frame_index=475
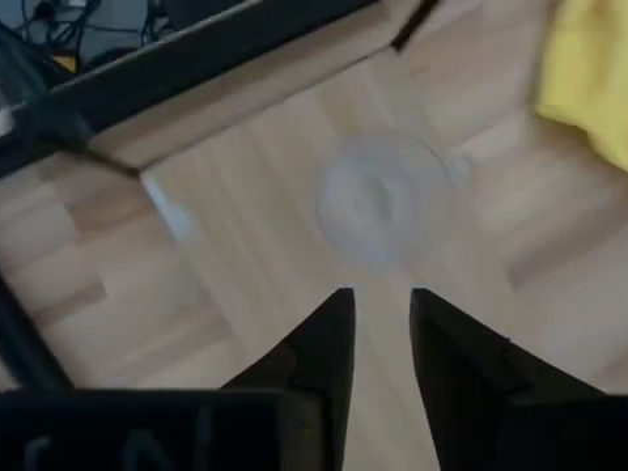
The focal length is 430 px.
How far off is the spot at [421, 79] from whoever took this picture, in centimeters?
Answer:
34.3 cm.
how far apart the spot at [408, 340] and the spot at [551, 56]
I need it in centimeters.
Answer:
26.8 cm.
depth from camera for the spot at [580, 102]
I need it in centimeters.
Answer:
32.7 cm.
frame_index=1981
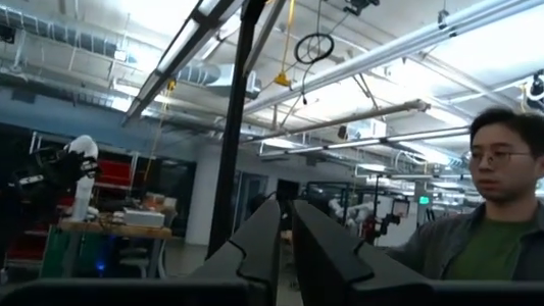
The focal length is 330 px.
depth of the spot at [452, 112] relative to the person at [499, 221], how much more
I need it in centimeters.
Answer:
306.5 cm.
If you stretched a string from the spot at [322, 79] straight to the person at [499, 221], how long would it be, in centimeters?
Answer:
294.2 cm.
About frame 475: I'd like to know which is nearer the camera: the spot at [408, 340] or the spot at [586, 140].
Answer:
The spot at [408, 340].
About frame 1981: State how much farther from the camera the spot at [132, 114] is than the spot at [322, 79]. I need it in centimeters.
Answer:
96.6 cm.
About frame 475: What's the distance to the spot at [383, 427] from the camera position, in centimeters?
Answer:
31.1 cm.
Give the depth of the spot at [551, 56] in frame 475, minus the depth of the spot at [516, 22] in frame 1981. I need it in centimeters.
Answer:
-230.7 cm.
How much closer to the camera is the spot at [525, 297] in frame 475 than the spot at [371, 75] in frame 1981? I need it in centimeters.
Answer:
341.5 cm.
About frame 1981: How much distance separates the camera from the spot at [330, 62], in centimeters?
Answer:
361.0 cm.
